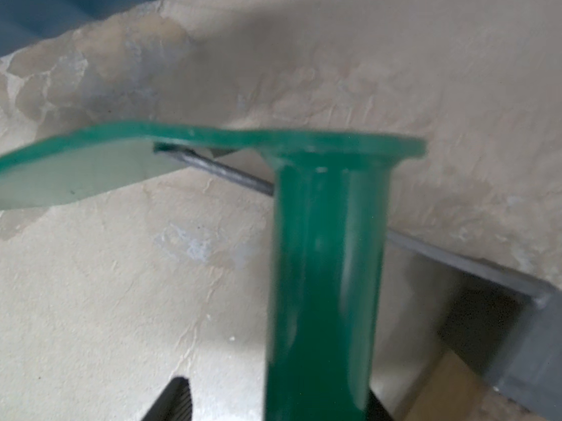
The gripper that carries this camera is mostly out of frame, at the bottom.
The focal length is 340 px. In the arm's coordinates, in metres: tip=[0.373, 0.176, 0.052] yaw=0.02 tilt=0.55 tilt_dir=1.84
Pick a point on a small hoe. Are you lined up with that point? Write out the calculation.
Small hoe: at (534, 337)
Spot straight below the gripper: (268, 401)
Offset right in the picture ≈ 0.071 m
Offset up in the picture ≈ 0.019 m
Picture right, in the arm's axes = (cos(yaw), sin(yaw)) = (cos(0.02), sin(0.02)) = (1.000, 0.020)
Picture up, in the arm's axes = (-sin(yaw), cos(yaw)) = (-0.020, 1.000)
Move = offset right · picture right + offset up · picture up = 0.071 · (1.000, 0.020) + 0.019 · (-0.020, 1.000) = (0.071, 0.020) m
Target = tip + move = (0.373, 0.176) + (0.071, 0.020) = (0.444, 0.196) m
Length of the move = √(0.071² + 0.020²) = 0.074 m
Lined up (within 0.02 m)? 0.074 ≥ 0.02, so no
